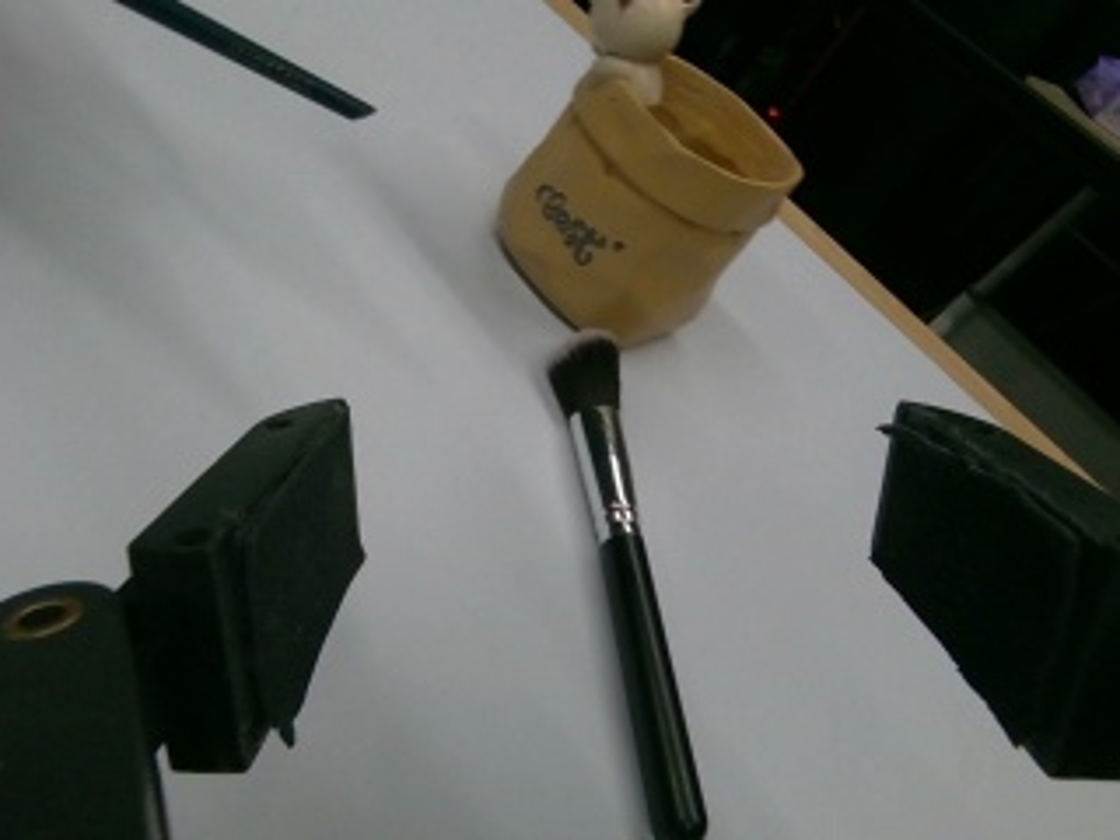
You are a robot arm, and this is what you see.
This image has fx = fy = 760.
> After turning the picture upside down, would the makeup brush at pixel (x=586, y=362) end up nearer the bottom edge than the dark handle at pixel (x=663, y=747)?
Yes
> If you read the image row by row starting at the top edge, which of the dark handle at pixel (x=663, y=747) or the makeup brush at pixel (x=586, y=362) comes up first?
The makeup brush
